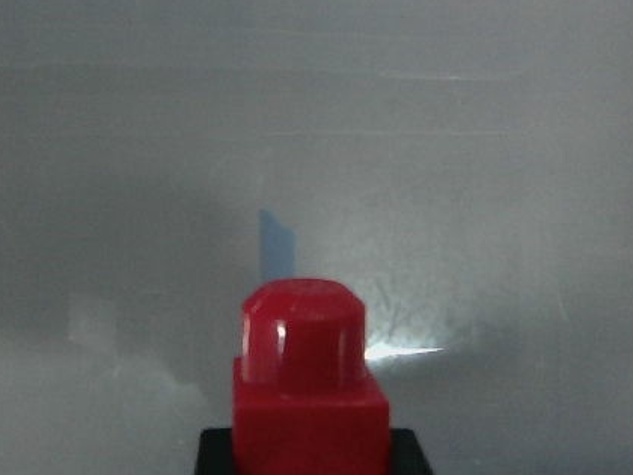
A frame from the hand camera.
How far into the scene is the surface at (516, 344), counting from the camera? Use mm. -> 218 millimetres.
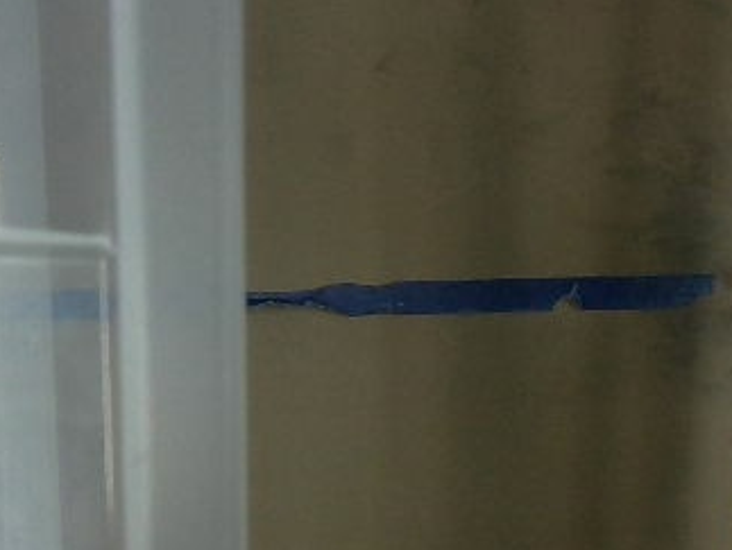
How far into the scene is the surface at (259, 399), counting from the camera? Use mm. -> 312 millimetres.
